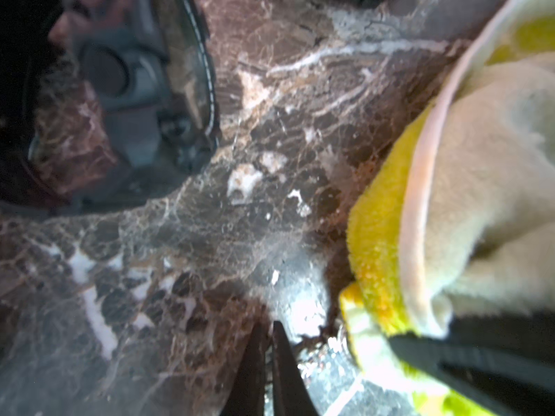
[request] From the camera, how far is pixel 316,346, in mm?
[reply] 105 millimeters
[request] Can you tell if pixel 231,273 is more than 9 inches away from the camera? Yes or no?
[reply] no
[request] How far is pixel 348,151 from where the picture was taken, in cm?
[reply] 10.8 centimeters
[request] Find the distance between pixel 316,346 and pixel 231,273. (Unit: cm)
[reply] 4.9 centimeters
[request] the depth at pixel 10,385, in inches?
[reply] 3.1 inches
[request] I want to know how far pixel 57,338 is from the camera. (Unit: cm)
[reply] 8.2 centimeters
